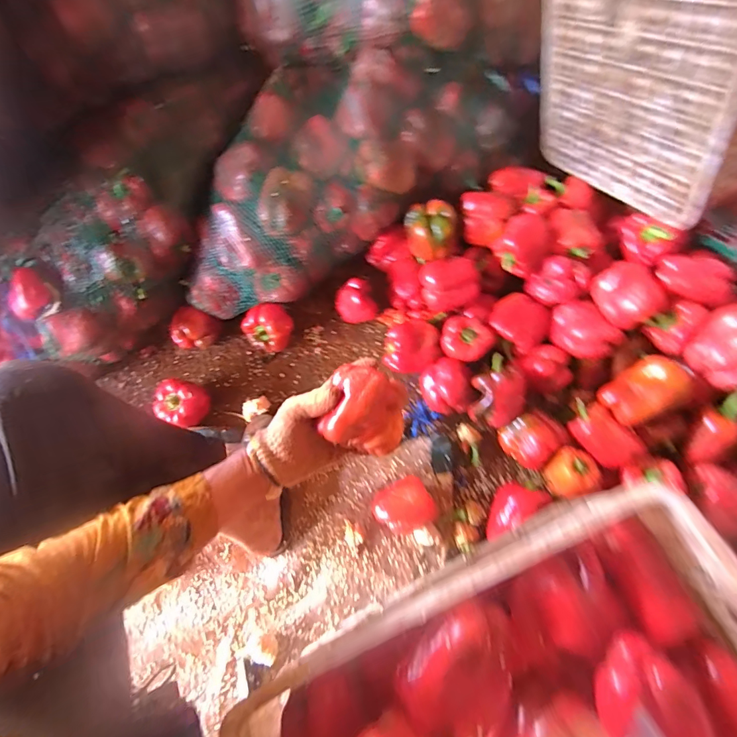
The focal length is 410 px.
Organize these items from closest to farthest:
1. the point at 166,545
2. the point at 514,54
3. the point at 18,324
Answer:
1. the point at 166,545
2. the point at 18,324
3. the point at 514,54

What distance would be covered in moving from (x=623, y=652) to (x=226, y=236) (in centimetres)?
78.7

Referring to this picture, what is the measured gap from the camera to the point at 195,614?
67.6 cm

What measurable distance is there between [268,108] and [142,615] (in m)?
0.924

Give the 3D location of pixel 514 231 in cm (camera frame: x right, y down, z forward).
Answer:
(25.9, -24.3, 73.4)

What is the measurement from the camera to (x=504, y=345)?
0.770 meters

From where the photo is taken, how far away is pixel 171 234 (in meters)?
0.730

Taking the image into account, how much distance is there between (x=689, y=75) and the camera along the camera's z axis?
55.0 cm

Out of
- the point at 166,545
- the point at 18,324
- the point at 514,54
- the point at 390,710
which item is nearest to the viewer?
the point at 166,545

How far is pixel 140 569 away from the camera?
350mm

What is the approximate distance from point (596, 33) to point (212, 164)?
668mm

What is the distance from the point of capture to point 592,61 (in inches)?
26.13

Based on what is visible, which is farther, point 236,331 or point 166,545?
point 236,331

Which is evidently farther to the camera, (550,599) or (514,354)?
(514,354)

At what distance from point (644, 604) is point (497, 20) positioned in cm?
91.8

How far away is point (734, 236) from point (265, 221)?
0.804 m

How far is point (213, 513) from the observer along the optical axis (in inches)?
15.47

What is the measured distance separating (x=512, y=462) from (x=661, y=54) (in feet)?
2.120

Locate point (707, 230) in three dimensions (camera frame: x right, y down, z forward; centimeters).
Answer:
(60.4, -24.6, 73.6)

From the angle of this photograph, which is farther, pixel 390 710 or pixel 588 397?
pixel 588 397

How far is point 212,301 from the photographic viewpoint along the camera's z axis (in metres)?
0.783

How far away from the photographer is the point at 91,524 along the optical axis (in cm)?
35.6

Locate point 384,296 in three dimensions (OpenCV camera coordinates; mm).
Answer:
(37, -162, 934)
